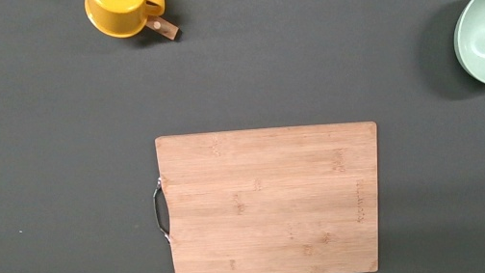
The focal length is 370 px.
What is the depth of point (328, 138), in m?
0.550
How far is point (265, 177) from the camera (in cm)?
56.8
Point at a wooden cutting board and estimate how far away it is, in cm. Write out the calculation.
Location: (269, 203)
Endpoints: (169, 207), (376, 196)
Apparent size = sqrt((376 - 169)^2 + (207 - 196)^2) = 207 px
Actual size ≈ 32.2 cm
Distance = focal length * actual size / apparent size = 370 * 32.2 / 207 = 57.6 cm
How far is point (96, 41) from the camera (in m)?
0.542
